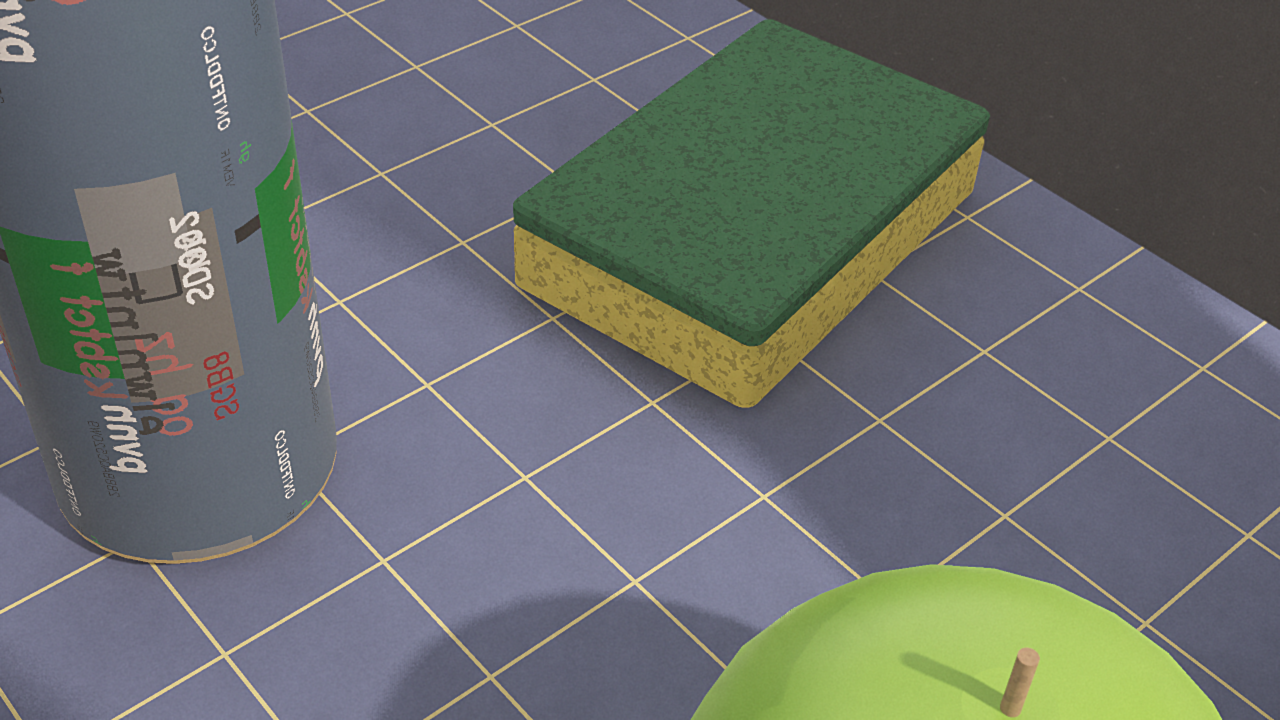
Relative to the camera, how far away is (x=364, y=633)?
0.275m

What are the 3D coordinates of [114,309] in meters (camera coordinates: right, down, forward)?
(-0.080, -0.008, 0.238)

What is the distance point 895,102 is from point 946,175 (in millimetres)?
22

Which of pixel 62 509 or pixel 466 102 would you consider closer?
pixel 62 509

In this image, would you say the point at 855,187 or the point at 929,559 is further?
the point at 855,187

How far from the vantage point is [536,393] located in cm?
32.0

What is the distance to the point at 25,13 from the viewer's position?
0.202m

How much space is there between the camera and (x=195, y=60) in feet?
0.713

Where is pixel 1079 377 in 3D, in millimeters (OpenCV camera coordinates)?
(93, 4, 330)

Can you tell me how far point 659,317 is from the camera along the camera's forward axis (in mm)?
317

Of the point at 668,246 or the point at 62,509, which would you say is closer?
the point at 62,509

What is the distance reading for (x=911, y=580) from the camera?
20.3 cm

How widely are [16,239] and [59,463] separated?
0.175ft

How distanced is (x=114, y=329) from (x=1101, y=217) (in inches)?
65.94

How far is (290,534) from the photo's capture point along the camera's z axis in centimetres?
29.1

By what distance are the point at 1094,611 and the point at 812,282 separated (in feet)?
0.408

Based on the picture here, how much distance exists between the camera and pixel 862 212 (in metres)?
0.329

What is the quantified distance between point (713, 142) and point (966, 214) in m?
0.067

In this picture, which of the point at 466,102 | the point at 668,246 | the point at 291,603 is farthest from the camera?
the point at 466,102

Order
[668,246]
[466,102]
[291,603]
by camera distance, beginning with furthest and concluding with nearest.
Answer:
1. [466,102]
2. [668,246]
3. [291,603]

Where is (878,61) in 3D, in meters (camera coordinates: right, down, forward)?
(0.308, -0.386, 2.014)

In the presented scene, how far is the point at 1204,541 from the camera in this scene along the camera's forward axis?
11.73 inches
